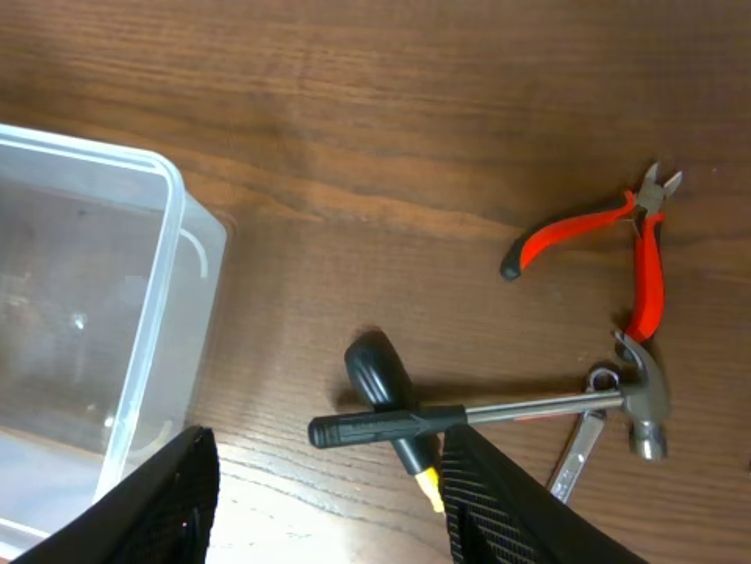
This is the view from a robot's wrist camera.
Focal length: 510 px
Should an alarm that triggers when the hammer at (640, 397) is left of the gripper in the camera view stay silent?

Yes

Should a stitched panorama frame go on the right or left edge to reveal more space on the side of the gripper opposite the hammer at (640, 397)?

Left

